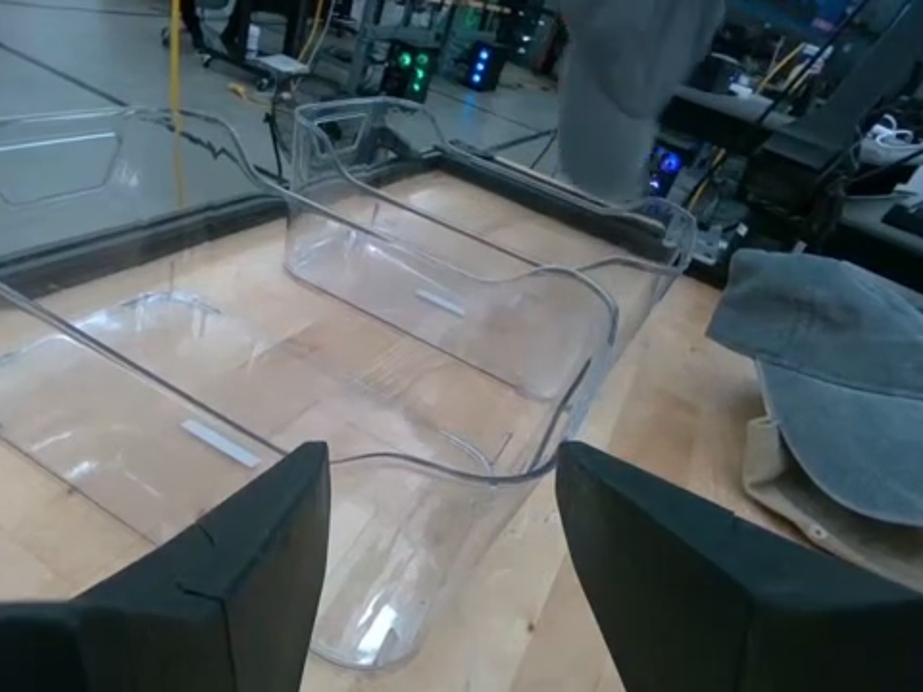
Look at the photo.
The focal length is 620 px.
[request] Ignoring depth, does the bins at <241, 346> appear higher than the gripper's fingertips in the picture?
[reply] Yes.
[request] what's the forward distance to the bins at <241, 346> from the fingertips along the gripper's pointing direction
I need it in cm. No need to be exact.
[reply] I'd say 24 cm.
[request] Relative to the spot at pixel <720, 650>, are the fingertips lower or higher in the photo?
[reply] In the photo, the fingertips appear higher than the spot at pixel <720, 650>.
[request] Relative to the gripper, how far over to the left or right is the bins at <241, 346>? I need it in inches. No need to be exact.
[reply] That's 3 in left.
